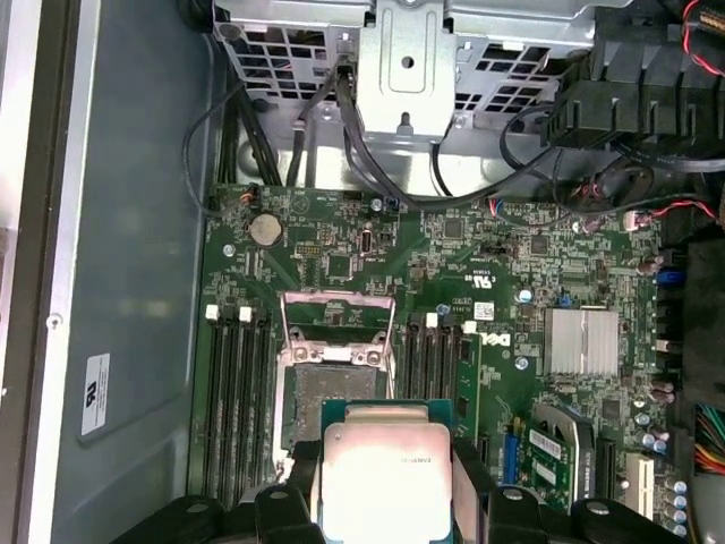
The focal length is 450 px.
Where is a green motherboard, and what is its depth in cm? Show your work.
Position in the image: (457, 288)
Opposite edges: (198, 343), (654, 365)
Size in the image = sqrt((654 - 198)^2 + (365 - 343)^2) = 457 px
Physical size: about 30.0 cm
Depth = focal length * physical size / size in the image = 450 * 30.0 / 457 = 29.5 cm
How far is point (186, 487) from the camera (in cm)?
28.3
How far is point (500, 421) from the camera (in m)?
0.29
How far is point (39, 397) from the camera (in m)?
0.14
